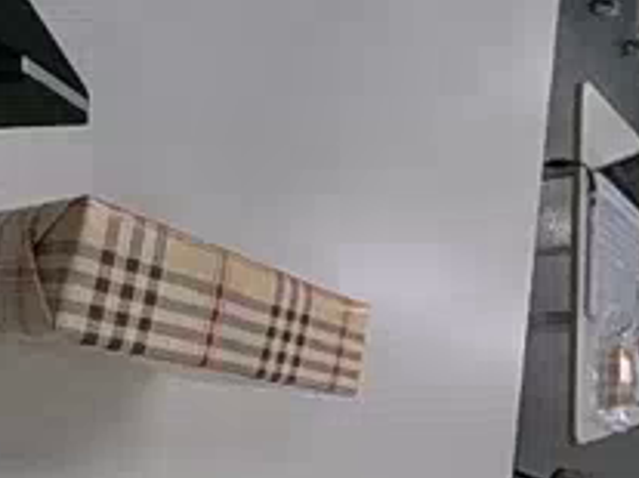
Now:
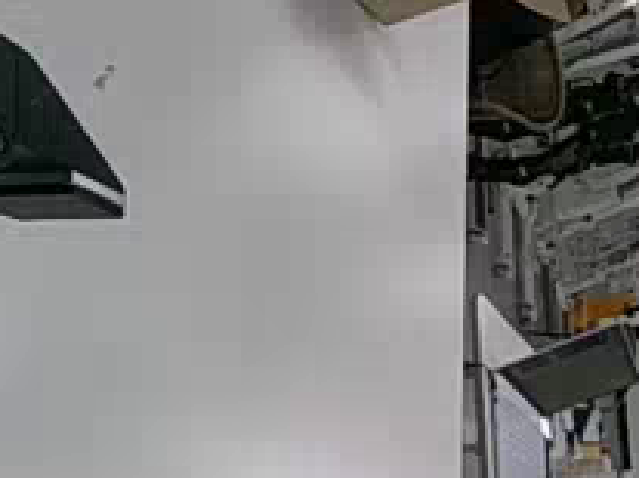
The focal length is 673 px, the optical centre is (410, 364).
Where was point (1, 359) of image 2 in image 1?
[4, 182]
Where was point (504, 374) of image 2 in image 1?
[606, 174]
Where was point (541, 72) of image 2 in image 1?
out of view
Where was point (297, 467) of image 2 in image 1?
[336, 279]
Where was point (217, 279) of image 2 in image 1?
[237, 85]
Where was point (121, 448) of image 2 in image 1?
hidden
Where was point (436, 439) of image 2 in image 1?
[503, 248]
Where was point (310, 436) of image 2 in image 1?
[350, 248]
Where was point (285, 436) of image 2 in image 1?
[321, 248]
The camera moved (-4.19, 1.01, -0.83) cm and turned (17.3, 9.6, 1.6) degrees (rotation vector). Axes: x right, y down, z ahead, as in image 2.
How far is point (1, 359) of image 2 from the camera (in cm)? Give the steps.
Match in image 1: (4, 182)
Lens distortion: small
Without the rotation = (4, 182) rotated by (-17.3, -9.6, -1.6) degrees = (-153, 394)
Parallax in x = -153 - 1 = -154 px
Pixels from centre = -153 - 410 = -563 px
Depth = (focal length · move right - pixels from centre · move ahead) / parallax = (673 · (-4.19) - (-563) · (-0.83)) / (-154) = (-2819.87 - 467.29) / (-154) = -3287.16 / (-154) = 21.3 cm
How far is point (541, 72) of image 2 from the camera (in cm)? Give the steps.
Match in image 1: out of view, so can't triangulate
Depth by eye ≈ 233.6 cm
